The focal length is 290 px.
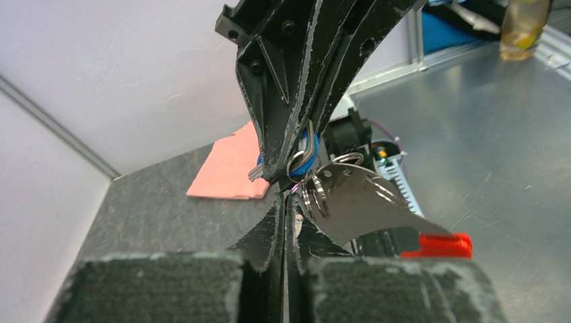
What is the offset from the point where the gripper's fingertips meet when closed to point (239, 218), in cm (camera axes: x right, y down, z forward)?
(-11.1, 10.6, 49.9)

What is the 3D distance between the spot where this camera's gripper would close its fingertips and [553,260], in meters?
0.452

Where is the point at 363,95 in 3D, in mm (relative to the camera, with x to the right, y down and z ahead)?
(198, -179, 780)

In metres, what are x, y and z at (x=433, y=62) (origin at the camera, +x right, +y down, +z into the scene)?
(0.378, -0.263, 0.764)

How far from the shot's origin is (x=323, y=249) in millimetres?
79

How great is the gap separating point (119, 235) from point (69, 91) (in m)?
0.410

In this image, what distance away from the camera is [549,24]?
27.72 inches

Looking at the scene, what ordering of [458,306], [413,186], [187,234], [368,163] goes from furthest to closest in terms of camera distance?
[187,234]
[368,163]
[413,186]
[458,306]

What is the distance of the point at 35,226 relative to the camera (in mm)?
714

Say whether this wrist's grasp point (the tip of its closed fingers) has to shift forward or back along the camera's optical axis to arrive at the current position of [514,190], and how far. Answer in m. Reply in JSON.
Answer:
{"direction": "forward", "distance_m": 0.325}

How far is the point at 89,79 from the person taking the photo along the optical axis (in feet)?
2.484

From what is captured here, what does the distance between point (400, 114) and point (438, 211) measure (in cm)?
27.2

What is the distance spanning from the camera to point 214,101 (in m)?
0.836

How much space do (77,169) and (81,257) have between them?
10.74 inches

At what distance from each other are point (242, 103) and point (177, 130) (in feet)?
0.732

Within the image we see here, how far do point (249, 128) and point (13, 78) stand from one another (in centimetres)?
60.8

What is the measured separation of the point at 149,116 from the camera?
2.785 feet

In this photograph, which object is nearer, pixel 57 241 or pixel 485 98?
pixel 485 98

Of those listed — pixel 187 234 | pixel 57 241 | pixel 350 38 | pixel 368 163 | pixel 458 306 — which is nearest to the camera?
pixel 458 306

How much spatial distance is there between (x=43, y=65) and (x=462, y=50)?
1069mm

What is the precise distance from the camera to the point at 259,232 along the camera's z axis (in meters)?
0.093

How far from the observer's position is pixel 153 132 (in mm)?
889

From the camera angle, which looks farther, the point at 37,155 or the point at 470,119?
the point at 37,155

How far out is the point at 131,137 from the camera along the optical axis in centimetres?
89.5

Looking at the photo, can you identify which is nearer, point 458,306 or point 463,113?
point 458,306

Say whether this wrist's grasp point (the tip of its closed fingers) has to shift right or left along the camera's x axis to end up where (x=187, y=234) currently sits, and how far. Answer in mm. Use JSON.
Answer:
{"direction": "left", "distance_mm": 235}

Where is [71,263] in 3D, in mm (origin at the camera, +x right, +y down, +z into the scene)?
(-576, 266, 760)
